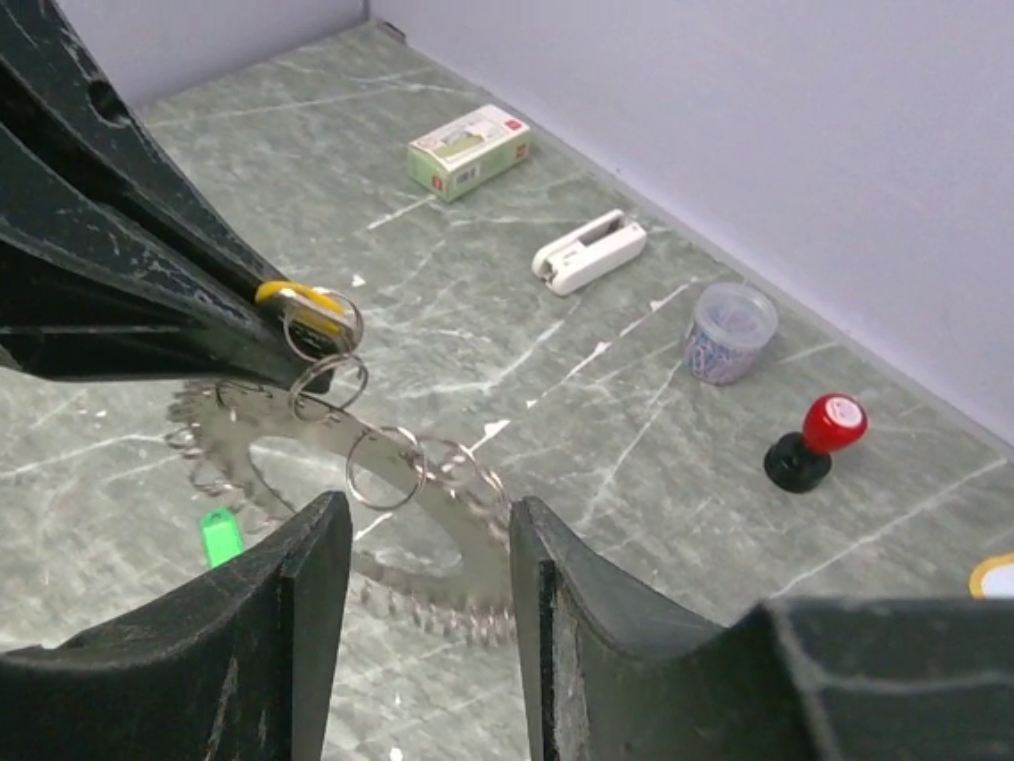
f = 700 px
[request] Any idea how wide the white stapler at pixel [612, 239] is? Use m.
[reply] 0.043 m
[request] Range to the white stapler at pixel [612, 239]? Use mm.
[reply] 593 mm
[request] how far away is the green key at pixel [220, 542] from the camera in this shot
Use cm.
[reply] 44.4 cm
